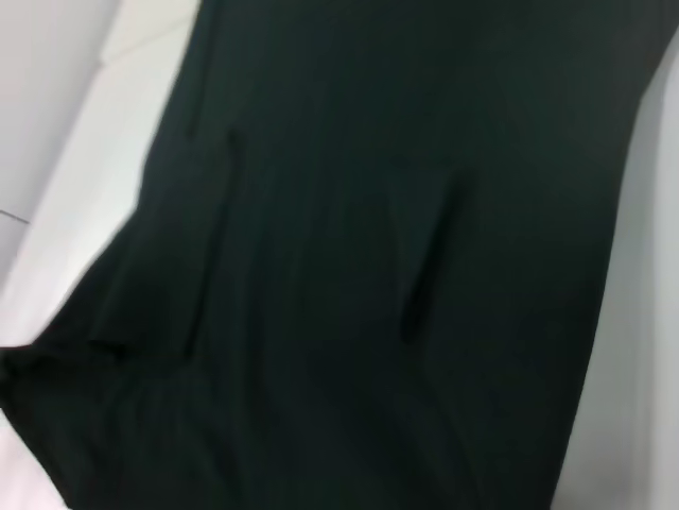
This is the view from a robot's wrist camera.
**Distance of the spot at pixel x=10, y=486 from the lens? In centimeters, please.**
55.5

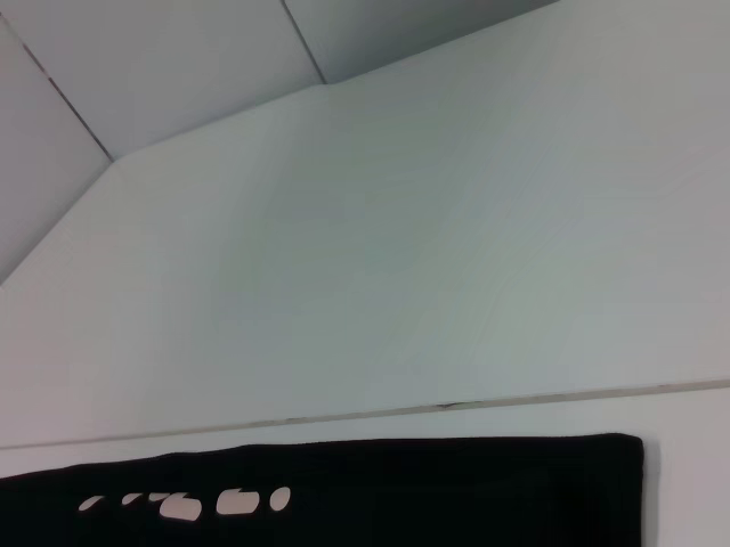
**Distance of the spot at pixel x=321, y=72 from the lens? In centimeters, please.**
93.6

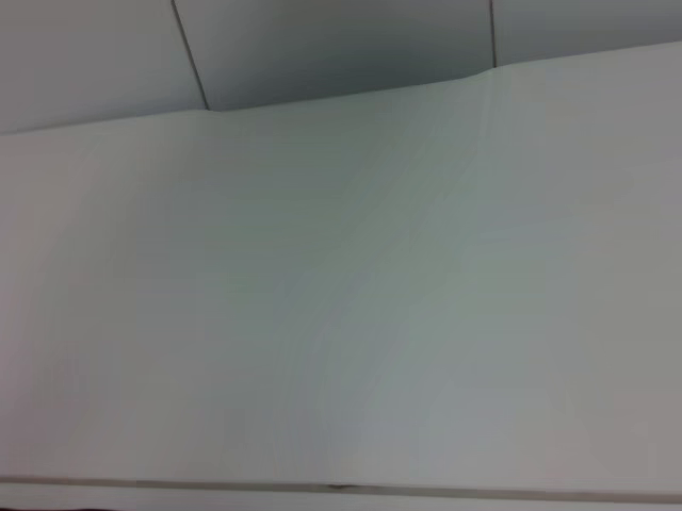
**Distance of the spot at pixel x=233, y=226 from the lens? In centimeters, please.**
58.8

